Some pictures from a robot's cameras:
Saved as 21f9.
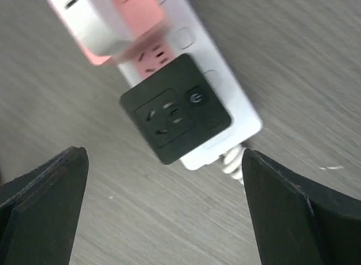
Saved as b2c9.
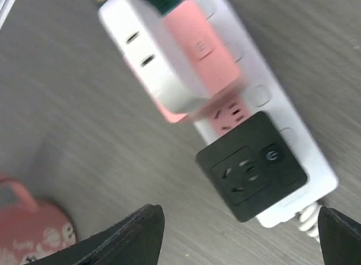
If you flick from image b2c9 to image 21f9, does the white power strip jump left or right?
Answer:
Left.
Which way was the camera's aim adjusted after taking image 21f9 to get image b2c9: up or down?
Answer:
Up.
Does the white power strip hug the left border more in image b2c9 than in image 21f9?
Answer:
No.
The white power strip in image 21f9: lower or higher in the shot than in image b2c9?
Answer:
Higher.
